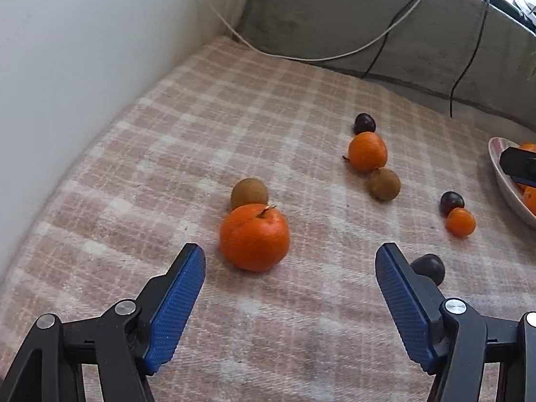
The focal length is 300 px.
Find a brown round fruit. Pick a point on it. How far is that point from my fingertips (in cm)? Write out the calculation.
Where the fingertips would meet: at (290, 247), depth ≈ 13.1 cm
Brown round fruit: at (249, 191), depth ≈ 19.3 cm
Forward = object depth − fingertip depth = 19.3 − 13.1 = 6.2 cm
Right of the fingertips ≈ -2.7 cm
Down from the fingertips ≈ -2.0 cm
Straight-line distance = √(forward² + right² + down²) = √(6.2² + (-2.7)² + (-2.0)²) = 7.1 cm
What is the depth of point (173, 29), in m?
0.287
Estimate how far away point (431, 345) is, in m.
0.062
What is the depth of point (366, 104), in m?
0.369
